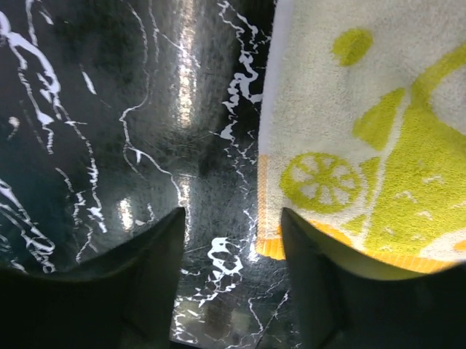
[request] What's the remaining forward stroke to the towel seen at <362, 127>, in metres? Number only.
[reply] 0.009
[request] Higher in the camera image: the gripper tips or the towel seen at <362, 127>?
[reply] The towel seen at <362, 127>
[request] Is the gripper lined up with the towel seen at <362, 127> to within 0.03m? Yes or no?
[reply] No
